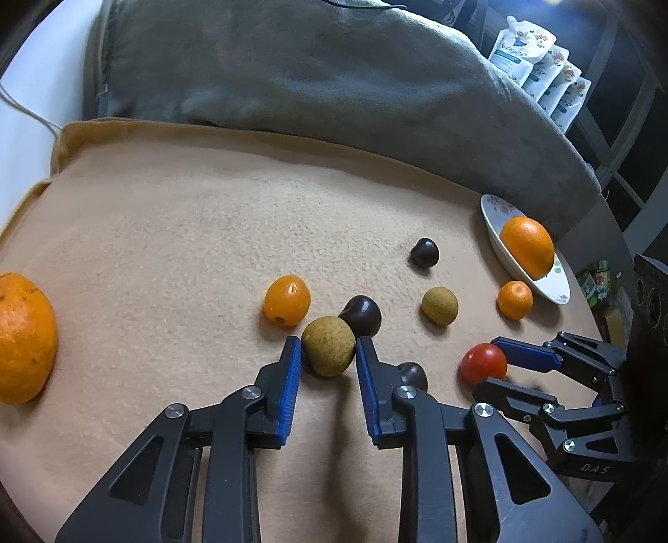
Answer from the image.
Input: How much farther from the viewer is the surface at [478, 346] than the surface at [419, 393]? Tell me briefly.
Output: It's 2.6 inches farther away.
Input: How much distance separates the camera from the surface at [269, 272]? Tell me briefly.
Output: Roughly 6.0 inches from the viewpoint.
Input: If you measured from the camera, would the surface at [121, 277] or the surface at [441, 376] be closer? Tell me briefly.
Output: The surface at [121, 277] is closer.
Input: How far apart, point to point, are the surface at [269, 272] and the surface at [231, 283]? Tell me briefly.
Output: It's about 1.0 inches.
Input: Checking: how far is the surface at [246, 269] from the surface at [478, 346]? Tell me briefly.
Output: Somewhere around 6.1 inches.
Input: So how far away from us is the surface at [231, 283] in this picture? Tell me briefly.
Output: I'd say 5.5 inches.
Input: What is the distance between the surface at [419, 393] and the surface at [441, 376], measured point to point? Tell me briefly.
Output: Estimated: 3.2 inches.
